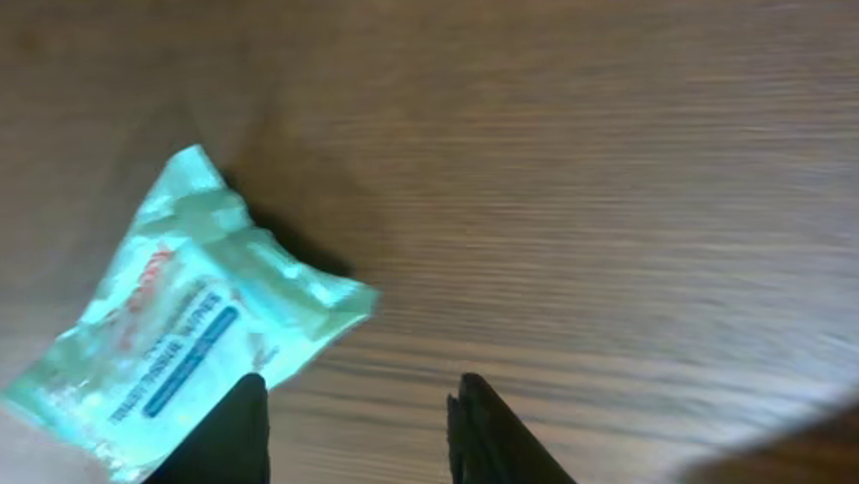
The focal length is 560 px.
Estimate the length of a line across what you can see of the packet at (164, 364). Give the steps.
Real size ≈ 9.8 cm
Edges: (92, 452), (270, 236)
Apparent size = √((270 − 92)² + (452 − 236)²) = 280 px
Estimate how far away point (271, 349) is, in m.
0.175
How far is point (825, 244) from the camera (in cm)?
15.3
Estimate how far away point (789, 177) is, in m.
0.152
